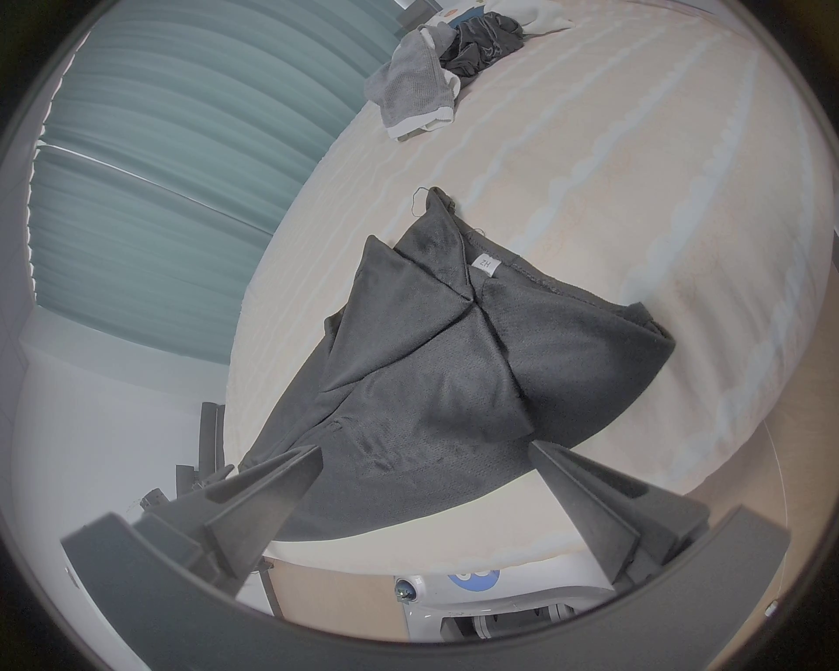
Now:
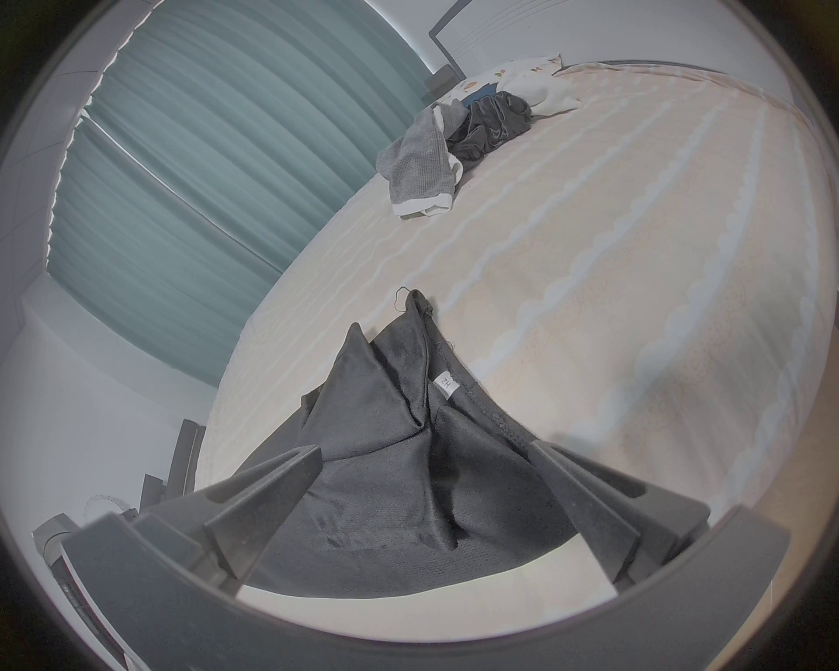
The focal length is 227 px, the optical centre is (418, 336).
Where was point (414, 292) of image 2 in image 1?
[435, 189]
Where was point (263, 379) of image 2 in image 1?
[276, 332]
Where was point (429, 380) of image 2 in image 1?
[467, 263]
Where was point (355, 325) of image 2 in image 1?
[372, 237]
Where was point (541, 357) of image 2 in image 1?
[581, 222]
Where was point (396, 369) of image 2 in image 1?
[427, 264]
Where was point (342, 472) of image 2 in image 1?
[383, 381]
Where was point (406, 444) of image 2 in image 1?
[456, 325]
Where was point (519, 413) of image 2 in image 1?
[570, 275]
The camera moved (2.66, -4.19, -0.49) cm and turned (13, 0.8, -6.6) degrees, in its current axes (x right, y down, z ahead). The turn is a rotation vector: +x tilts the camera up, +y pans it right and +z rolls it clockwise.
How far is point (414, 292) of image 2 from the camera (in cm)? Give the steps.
Same point in image 1: (435, 189)
Lens distortion: too large to triangulate
Depth by eye ≈ 20.4 cm
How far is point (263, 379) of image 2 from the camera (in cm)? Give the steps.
Same point in image 1: (276, 332)
Lens distortion: too large to triangulate
Depth by eye ≈ 44.7 cm
